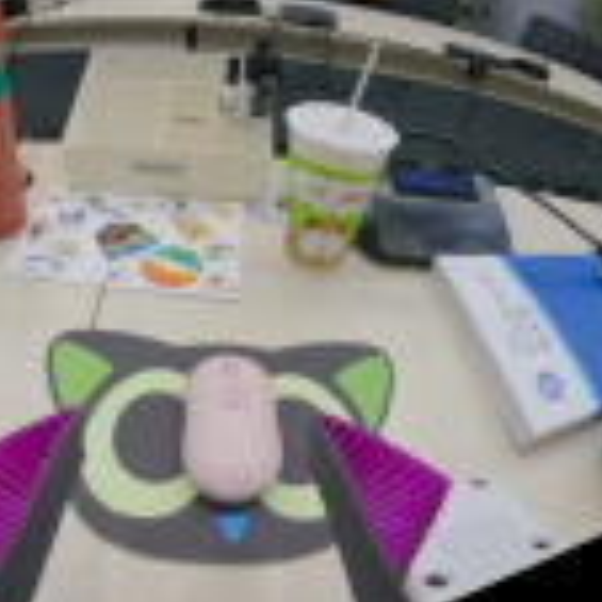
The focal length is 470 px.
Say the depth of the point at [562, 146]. 88.4 in
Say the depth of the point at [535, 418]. 12.2 in
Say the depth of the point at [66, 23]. 45.9 in
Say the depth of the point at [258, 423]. 10.6 in
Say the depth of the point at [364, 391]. 13.3 in
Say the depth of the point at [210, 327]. 14.0 in
